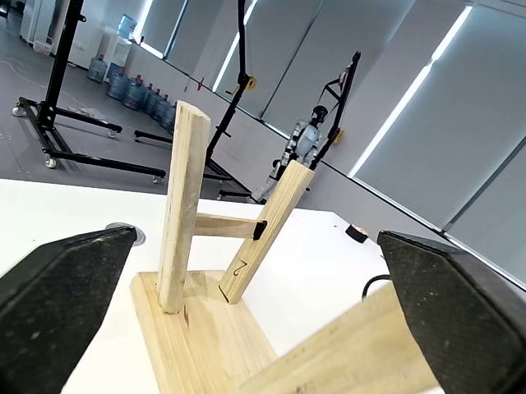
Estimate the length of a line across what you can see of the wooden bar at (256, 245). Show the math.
True size ≈ 21.1 cm
Edge pixels: (226, 297), (303, 166)
Size in the image = √((303 - 226)² + (297 - 166)²) = 152 px
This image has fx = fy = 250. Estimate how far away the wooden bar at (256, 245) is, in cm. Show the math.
Depth = focal length × true size / size in the image = 250 × 21.1 / 152 = 34.7 cm
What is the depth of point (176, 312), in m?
0.291
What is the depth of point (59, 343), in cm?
6.0
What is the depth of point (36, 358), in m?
0.053
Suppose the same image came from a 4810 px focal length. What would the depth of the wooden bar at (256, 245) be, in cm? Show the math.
Depth = focal length × true size / size in the image = 4810 × 21.1 / 152 = 667.7 cm
